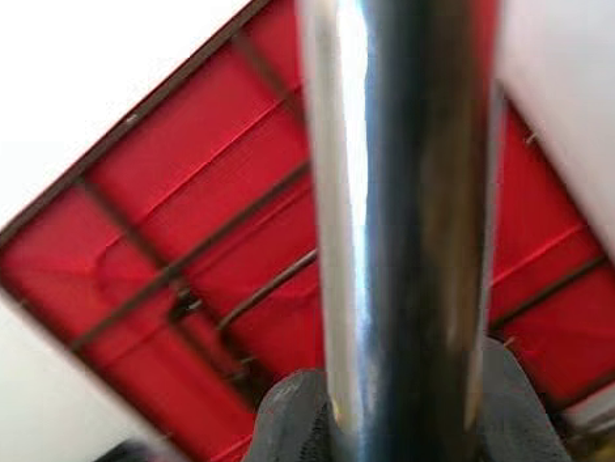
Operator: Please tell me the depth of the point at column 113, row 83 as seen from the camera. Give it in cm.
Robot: 82.1 centimeters
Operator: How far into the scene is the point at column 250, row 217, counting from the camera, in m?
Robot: 0.864 meters
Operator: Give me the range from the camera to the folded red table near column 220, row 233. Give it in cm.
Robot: 87.5 centimeters
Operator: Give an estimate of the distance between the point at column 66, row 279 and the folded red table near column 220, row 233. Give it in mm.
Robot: 288 millimeters
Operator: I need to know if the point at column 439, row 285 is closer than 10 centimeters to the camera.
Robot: yes
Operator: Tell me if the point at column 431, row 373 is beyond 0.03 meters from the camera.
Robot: yes
